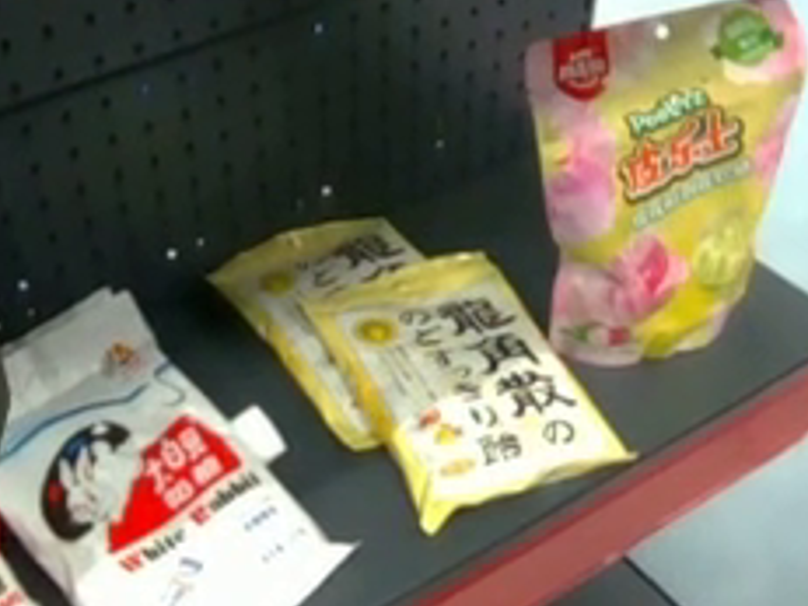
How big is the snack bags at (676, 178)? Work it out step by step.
Real size ~ 20.4 cm
Edge pixels: (662, 12), (692, 350)
Size in pixels = sqrt((692 - 662)**2 + (350 - 12)**2) = 339 px
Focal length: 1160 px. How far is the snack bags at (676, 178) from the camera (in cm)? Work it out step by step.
Distance from the camera = focal length * real size / size in pixels = 1160 * 20.4 / 339 = 69.8 cm
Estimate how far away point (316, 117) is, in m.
0.76
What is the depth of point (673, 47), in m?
0.64
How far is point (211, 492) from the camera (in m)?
0.60
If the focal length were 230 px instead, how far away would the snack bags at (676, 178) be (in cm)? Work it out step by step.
Distance from the camera = focal length * real size / size in pixels = 230 * 20.4 / 339 = 13.8 cm
